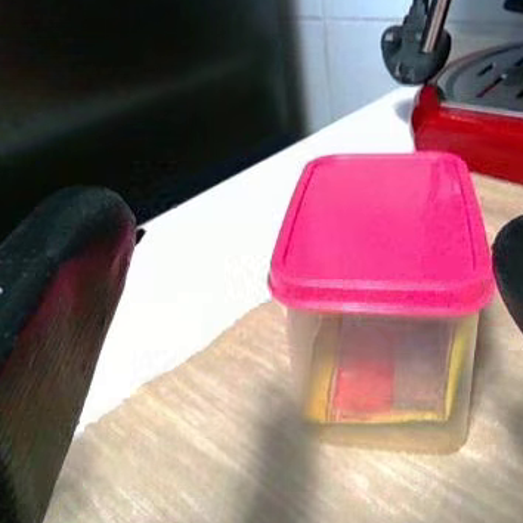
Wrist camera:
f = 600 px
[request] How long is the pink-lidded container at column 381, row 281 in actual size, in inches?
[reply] close to 4.0 in
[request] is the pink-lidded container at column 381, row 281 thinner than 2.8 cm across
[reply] Nope
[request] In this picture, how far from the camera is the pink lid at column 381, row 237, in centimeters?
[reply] Around 18.1 cm.
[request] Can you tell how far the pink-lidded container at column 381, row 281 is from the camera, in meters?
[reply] 0.161 m.
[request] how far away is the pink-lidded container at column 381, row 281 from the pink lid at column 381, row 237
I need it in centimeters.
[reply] I'd say 2.2 cm.
